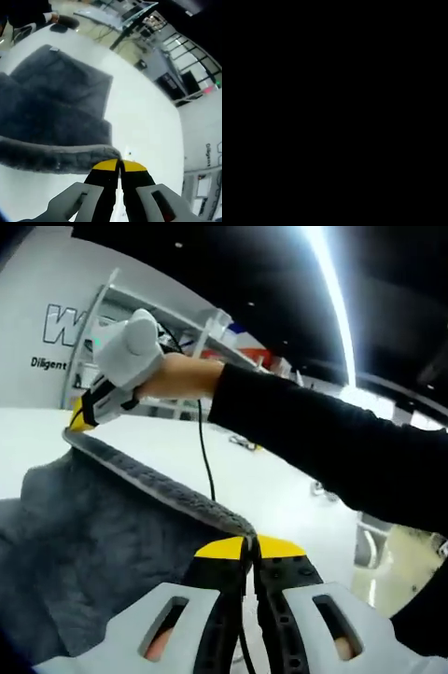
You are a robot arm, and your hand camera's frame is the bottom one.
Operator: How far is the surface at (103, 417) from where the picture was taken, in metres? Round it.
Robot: Looks like 0.22 m.
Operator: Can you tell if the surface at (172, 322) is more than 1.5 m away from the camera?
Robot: Yes
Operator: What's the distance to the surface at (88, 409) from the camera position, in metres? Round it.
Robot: Roughly 0.21 m from the viewpoint.
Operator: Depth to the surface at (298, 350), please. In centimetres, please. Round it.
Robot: Maybe 425 cm.
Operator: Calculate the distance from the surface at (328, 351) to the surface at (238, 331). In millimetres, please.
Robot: 2082 mm
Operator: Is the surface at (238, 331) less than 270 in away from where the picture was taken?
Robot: Yes
